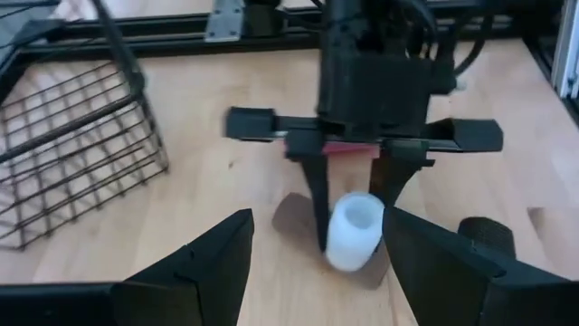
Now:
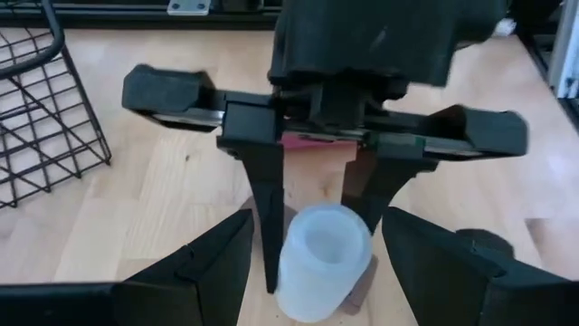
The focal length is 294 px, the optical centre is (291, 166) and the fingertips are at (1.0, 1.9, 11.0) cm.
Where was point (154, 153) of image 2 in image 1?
[203, 162]
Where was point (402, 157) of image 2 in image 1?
[409, 158]
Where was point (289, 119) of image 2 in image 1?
[330, 135]
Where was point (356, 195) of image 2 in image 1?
[379, 183]
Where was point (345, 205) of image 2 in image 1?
[371, 192]
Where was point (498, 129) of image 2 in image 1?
[478, 137]
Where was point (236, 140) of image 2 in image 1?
[298, 154]
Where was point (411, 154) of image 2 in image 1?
[417, 155]
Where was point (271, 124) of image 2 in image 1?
[319, 141]
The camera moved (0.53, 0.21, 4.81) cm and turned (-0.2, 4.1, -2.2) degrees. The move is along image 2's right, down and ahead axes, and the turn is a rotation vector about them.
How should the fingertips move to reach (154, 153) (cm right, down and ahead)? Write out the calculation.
Match in image 1: (203, 162)
Lens distortion: small
With the camera's turn undone = (203, 162) rotated by (0.2, -4.1, 2.2) degrees = (180, 157)
Parallax in x = 180 - 154 = 26 px
Pixels from centre = 180 - 291 = -111 px
Depth = (focal length * move right - pixels from centre * move ahead) / parallax = (294 * 0.53 - (-111) * 4.81) / 26 = (155.82 - (-533.91)) / 26 = 689.73 / 26 = 26.5 cm
Right of the camera: about -12.5 cm
Down from the camera: about -1.1 cm
From the fingertips = (right, down, depth) - fingertips = (-12.5, -1.1, 26.5) - (1.0, 1.9, 11.0) = (-13.5, -3.0, 15.5) cm
Between the fingers? no
